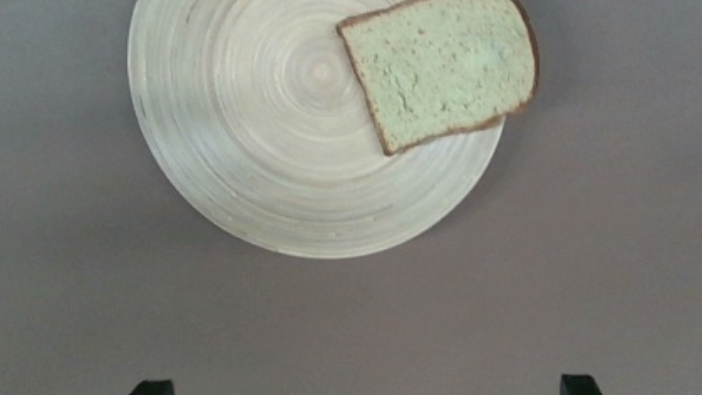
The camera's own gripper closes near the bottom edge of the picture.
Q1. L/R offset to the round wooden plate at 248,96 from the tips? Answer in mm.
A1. 128 mm to the left, more or less.

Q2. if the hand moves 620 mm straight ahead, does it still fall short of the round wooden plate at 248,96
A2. No

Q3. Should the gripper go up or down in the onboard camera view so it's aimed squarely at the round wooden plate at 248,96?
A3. Move up in the image.

